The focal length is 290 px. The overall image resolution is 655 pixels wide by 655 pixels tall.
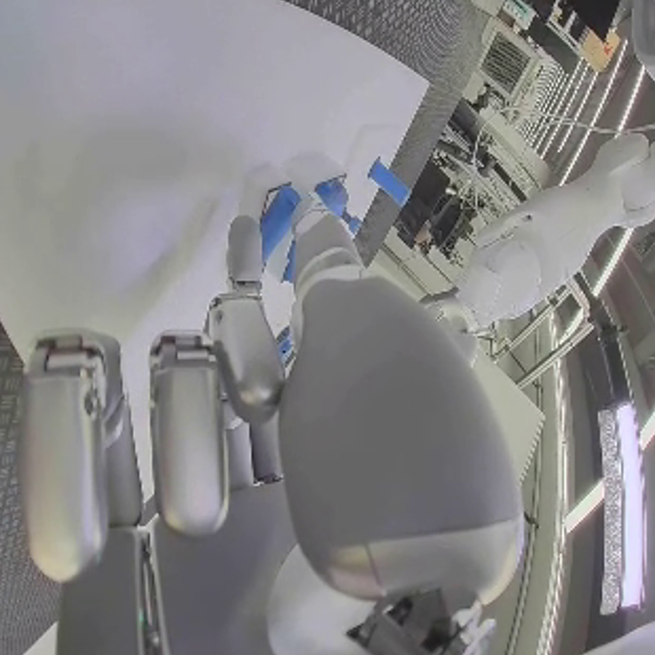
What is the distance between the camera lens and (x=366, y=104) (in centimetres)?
18.3

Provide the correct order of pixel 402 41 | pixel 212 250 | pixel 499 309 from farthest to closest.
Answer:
pixel 499 309 > pixel 402 41 > pixel 212 250

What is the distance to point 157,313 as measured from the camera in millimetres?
123

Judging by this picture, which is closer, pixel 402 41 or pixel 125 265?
pixel 125 265

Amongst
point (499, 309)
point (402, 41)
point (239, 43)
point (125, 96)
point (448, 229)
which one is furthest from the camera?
point (448, 229)

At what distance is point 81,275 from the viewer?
73 millimetres

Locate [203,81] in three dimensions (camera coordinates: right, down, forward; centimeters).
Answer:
(-4.0, -6.6, 7.5)

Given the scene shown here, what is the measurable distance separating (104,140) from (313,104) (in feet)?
0.355

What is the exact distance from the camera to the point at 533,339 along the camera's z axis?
80.71 inches

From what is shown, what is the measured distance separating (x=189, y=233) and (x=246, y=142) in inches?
1.61

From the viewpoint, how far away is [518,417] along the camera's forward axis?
1121mm

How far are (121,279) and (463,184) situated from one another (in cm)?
198.8

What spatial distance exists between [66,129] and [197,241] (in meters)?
0.076

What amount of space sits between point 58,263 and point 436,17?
0.308 metres

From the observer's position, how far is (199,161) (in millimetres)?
95

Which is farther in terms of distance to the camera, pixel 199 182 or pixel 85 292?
pixel 199 182

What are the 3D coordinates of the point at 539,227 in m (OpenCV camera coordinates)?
(0.293, -0.105, 0.321)

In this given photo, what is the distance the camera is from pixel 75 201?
59 mm

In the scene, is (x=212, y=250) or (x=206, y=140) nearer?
(x=206, y=140)

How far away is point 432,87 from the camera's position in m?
0.306

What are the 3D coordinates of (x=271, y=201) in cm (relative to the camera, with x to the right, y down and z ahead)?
(-2.7, -4.9, 13.2)

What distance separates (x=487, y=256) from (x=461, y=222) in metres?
1.565

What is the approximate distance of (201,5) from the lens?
56 mm
